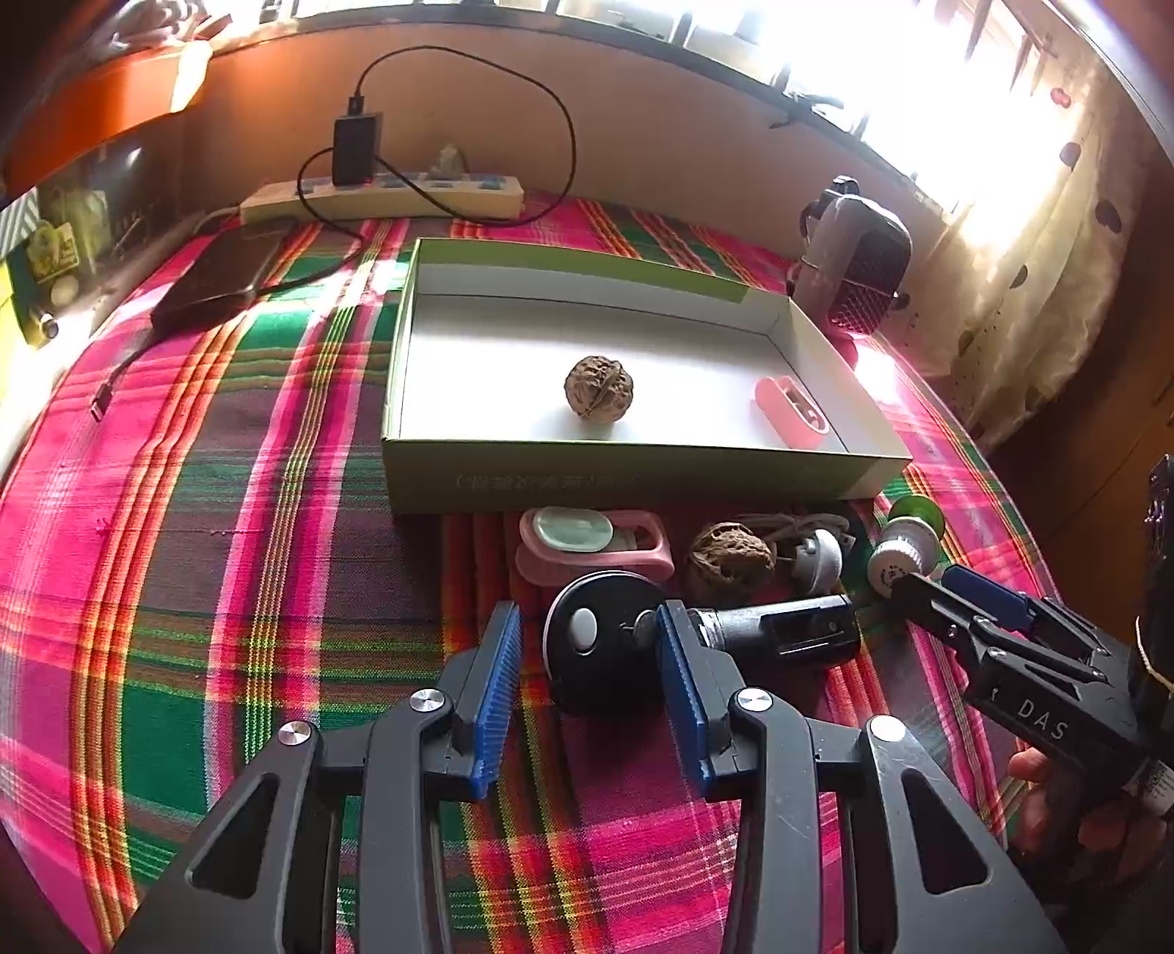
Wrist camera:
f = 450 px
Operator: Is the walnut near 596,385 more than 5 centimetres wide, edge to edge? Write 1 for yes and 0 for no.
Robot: 0
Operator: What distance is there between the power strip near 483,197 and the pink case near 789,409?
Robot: 29 centimetres.
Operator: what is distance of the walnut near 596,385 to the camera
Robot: 17 centimetres.
